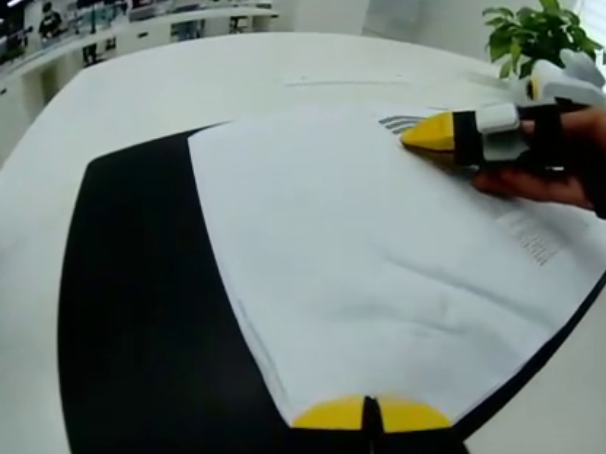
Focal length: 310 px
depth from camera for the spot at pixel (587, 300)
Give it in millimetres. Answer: approximately 153 millimetres
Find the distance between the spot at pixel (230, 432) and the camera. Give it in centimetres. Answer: approximately 10.3 centimetres
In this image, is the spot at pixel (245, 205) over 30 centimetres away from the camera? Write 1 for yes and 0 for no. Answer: 0
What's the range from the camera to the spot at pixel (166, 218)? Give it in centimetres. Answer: approximately 19.4 centimetres
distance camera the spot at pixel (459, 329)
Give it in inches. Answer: approximately 5.3 inches
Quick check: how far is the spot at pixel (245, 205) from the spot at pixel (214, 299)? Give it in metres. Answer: approximately 0.072 metres
